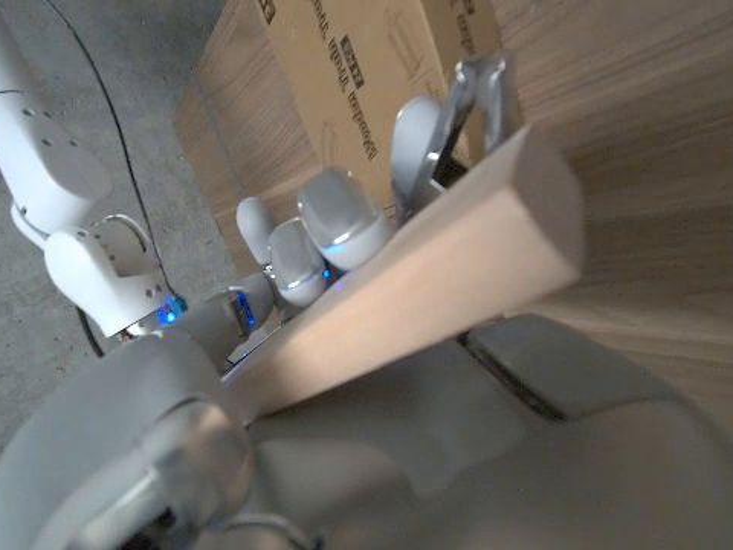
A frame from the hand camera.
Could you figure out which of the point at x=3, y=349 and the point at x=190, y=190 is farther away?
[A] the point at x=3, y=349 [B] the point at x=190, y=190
B
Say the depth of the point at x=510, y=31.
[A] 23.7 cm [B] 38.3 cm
A
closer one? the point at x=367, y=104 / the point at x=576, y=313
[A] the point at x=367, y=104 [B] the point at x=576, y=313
A
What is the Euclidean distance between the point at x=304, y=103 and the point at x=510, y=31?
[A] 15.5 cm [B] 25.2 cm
A
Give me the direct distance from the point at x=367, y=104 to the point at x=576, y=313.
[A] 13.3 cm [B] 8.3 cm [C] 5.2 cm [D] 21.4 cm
D
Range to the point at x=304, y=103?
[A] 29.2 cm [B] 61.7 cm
A
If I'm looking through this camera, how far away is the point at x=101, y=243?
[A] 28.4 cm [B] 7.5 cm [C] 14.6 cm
A
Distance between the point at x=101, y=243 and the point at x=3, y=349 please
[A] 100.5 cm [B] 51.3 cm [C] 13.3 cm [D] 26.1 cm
B
